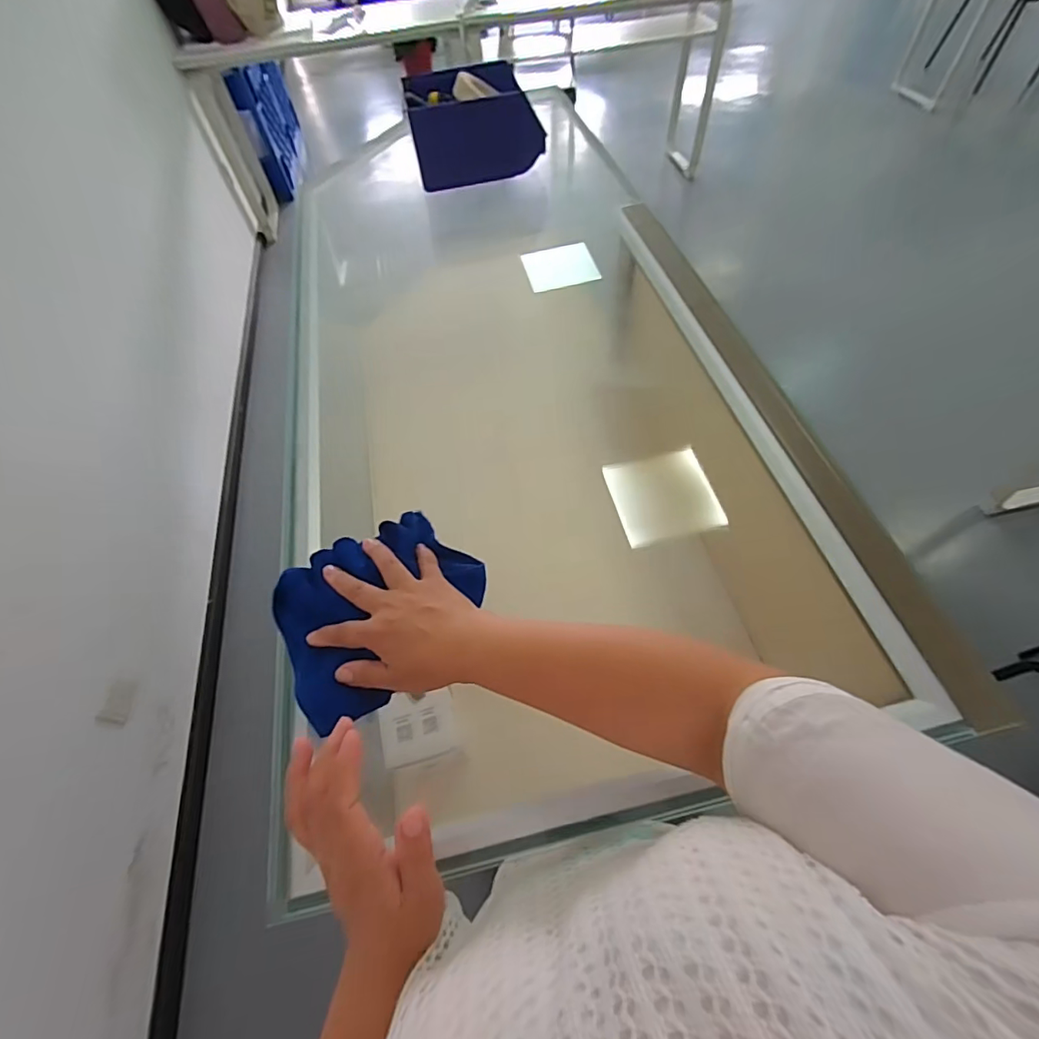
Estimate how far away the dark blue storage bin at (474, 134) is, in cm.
84.2
